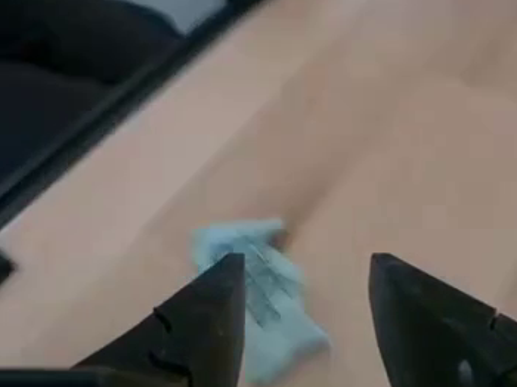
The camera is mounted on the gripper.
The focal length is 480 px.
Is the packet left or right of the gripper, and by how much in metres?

left by 0.010 meters

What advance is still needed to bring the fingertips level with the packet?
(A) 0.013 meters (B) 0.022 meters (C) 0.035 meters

C

